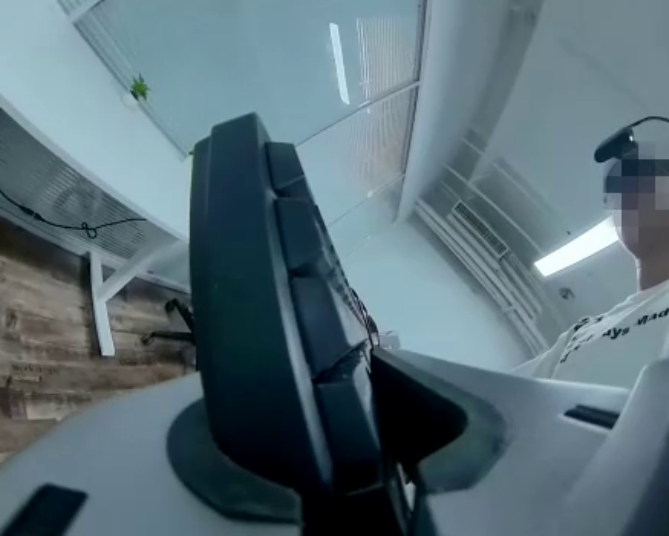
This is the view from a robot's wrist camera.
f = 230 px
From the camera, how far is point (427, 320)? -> approx. 2.99 m
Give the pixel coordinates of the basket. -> not in the image
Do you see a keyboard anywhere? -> yes
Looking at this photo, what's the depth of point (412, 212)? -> approx. 3.32 m
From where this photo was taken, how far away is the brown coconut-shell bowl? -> not in this picture
